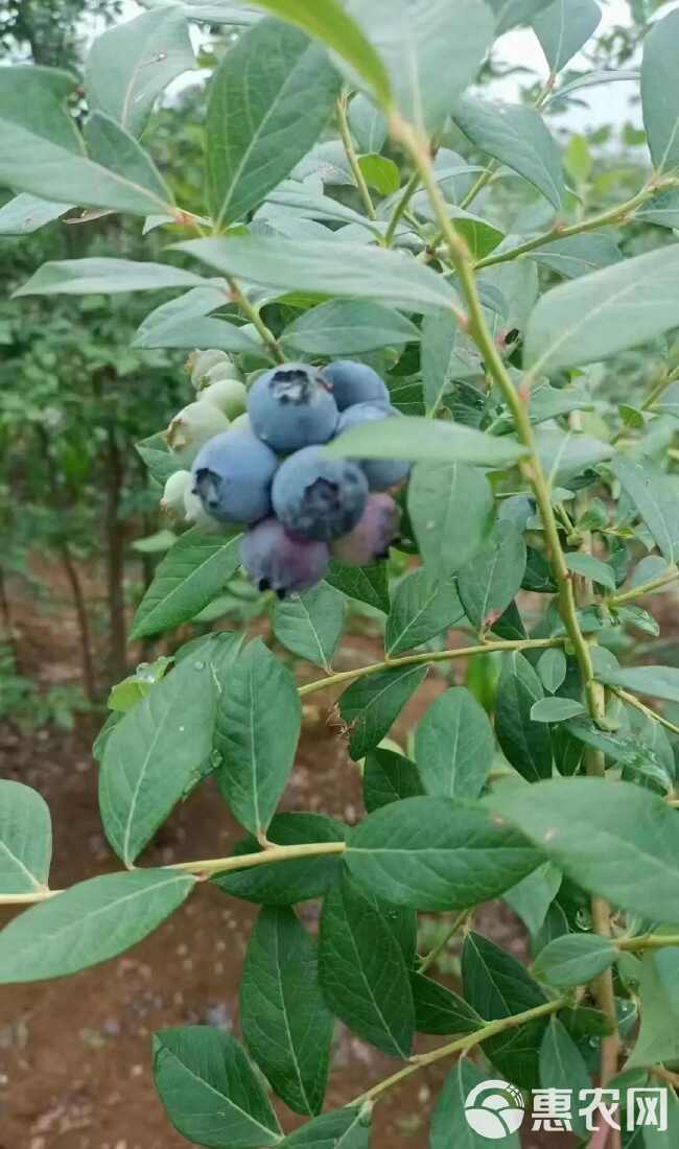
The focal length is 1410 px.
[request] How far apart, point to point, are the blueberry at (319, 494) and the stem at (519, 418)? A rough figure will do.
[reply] 0.04 m
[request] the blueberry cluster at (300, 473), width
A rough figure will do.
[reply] 0.04 m
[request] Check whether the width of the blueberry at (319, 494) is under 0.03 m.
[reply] yep
